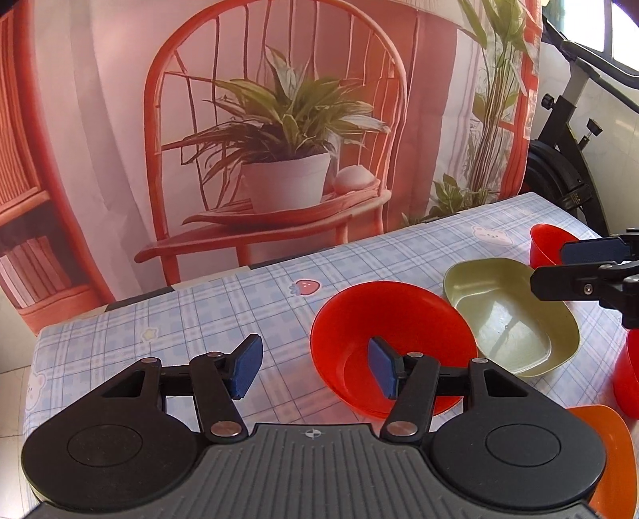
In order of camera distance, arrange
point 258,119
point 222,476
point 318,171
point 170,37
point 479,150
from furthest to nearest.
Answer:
point 479,150 > point 318,171 > point 258,119 > point 170,37 > point 222,476

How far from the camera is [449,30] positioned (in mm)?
350

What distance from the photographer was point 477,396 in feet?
0.219

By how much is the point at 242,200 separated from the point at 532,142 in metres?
0.869

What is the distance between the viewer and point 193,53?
0.837 ft

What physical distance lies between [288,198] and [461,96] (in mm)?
392

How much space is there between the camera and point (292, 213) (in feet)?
1.489

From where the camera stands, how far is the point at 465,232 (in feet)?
1.245

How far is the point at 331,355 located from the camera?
0.197 m

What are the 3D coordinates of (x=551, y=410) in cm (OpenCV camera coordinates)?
(6.1, 3.6, 5.2)

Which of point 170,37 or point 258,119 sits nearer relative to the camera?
point 170,37

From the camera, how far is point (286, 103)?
13.73 inches

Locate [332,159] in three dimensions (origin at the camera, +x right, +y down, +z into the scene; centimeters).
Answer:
(2.9, -16.5, 43.7)

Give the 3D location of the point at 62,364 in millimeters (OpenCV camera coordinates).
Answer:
(-238, 91, 200)

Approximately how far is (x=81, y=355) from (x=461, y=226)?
0.489 m

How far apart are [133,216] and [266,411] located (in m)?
0.307

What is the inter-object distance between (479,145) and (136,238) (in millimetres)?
686

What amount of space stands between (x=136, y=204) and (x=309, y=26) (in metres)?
0.320

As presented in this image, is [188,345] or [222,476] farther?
[188,345]

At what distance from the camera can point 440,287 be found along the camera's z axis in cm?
29.3

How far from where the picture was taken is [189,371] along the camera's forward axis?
0.087 m

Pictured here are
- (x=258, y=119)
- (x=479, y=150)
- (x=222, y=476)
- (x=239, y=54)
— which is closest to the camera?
(x=222, y=476)

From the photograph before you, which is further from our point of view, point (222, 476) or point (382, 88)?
point (382, 88)
